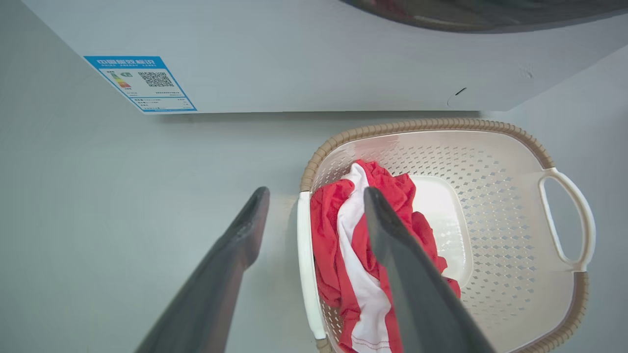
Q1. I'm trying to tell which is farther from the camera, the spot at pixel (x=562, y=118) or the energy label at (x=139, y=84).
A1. spot at pixel (x=562, y=118)

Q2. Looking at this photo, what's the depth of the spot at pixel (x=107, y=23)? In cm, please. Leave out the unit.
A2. 17.2

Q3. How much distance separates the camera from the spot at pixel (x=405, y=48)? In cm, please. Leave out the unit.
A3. 22.3

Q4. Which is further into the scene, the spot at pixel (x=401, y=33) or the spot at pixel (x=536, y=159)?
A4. spot at pixel (x=536, y=159)

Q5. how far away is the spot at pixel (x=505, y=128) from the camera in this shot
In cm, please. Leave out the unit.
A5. 24.0

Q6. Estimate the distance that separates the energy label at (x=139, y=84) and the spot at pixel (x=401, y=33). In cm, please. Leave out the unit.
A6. 26.2

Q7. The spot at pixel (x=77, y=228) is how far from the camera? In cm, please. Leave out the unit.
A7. 28.8

